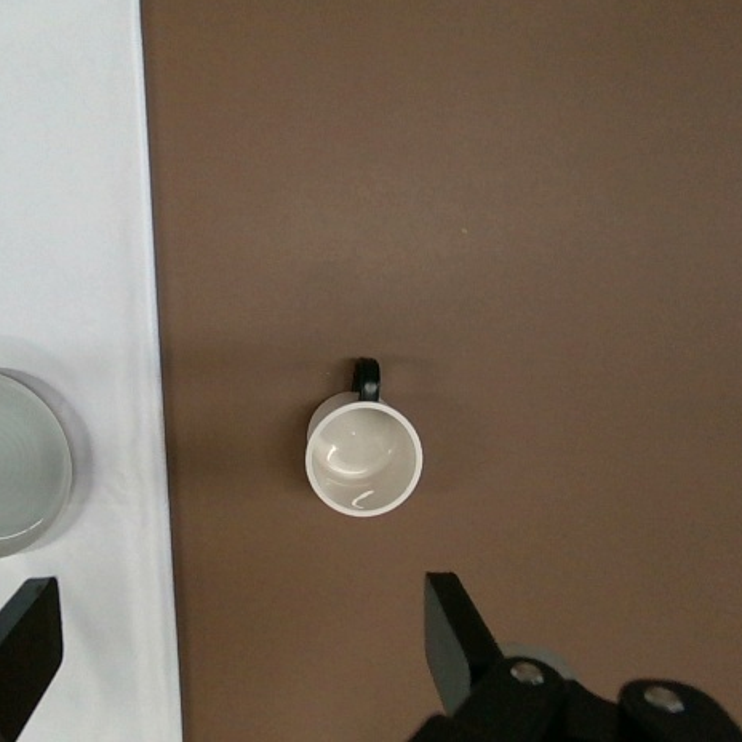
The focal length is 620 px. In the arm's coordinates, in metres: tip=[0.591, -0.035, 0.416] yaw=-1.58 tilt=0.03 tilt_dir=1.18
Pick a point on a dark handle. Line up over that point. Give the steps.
Dark handle: at (367, 367)
Spot straight below the gripper: (281, 377)
Error right in the image ≈ 0.077 m
Error up in the image ≈ 0.014 m
Image right, in the arm's axes = (cos(yaw), sin(yaw)) = (cos(-1.58), sin(-1.58)) = (-0.009, -1.000)
Image up, in the arm's axes = (-sin(yaw), cos(yaw)) = (1.000, -0.009)
Move = error right × image right + error up × image up = 0.077 × (-0.009, -1.000) + 0.014 × (1.000, -0.009) = (0.013, -0.077) m
New position = tip + move = (0.591, -0.035) + (0.013, -0.077) = (0.604, -0.112) m
Length of the move = √(0.013² + (-0.077)²) = 0.078 m
Lined up before the move (within 0.02 m)? 0.078 ≥ 0.02, so no
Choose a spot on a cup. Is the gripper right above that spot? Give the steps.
Cup: at (363, 453)
Spot straight below the gripper: (281, 377)
Error right in the image ≈ 0.078 m
Error up in the image ≈ -0.071 m
Image right, in the arm's axes = (cos(yaw), sin(yaw)) = (cos(-1.58), sin(-1.58)) = (-0.009, -1.000)
Image up, in the arm's axes = (-sin(yaw), cos(yaw)) = (1.000, -0.009)
Move = error right × image right + error up × image up = 0.078 × (-0.009, -1.000) + (-0.071) × (1.000, -0.009) = (-0.072, -0.077) m
New position = tip + move = (0.591, -0.035) + (-0.072, -0.077) = (0.519, -0.112) m
Length of the move = √((-0.072)² + (-0.077)²) = 0.105 m
Lined up (within 0.02 m)? 0.105 ≥ 0.02, so no
